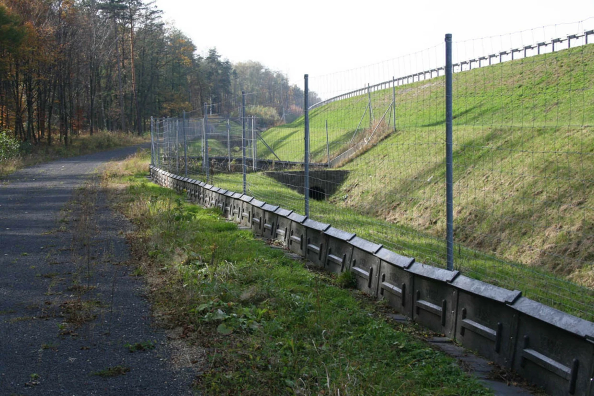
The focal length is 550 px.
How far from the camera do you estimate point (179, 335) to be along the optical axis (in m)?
4.68

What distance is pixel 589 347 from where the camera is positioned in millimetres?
3309

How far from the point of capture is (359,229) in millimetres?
7887

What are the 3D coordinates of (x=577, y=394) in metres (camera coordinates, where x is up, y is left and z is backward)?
(-1.21, -1.73, -3.36)

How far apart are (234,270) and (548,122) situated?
10.2 meters

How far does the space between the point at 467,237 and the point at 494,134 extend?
165 inches

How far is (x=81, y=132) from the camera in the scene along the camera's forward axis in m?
59.1

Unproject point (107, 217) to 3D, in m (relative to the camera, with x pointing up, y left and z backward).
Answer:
(-0.41, 4.05, -11.66)

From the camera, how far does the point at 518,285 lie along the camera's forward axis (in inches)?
233

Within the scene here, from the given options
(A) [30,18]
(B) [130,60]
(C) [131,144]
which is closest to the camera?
(A) [30,18]

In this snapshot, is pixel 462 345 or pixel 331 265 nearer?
pixel 462 345

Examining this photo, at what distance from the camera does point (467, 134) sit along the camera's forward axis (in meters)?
14.9

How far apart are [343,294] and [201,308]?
1608 millimetres

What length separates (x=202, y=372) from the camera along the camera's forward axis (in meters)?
3.93

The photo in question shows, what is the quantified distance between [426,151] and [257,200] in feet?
21.2

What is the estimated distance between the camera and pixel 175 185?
17.5 metres

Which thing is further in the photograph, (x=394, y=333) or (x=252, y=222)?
(x=252, y=222)

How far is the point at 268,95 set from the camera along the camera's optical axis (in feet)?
39.8

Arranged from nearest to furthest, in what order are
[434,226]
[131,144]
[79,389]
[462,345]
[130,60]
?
[79,389] → [462,345] → [434,226] → [131,144] → [130,60]

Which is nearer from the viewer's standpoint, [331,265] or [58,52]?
[331,265]

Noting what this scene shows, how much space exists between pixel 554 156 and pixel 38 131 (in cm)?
4308

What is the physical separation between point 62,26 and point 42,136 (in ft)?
30.6

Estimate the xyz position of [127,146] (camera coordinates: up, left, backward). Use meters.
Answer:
(4.66, 15.27, -49.16)
